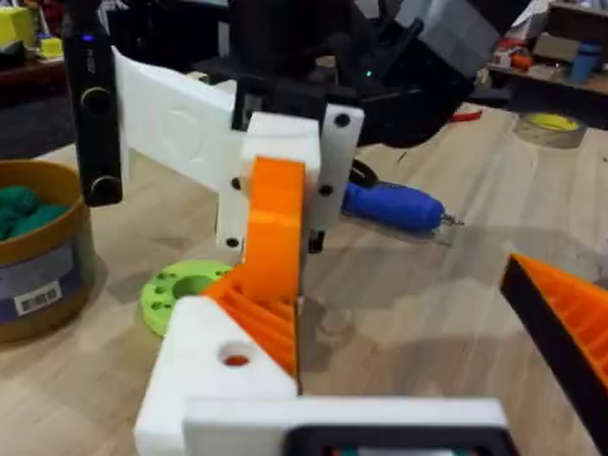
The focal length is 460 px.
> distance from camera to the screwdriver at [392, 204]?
506 millimetres.
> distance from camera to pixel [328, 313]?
405 millimetres.
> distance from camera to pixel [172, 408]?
88 millimetres.
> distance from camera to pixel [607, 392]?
108 millimetres.
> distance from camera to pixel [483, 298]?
437 millimetres.
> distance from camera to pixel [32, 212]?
390 millimetres.
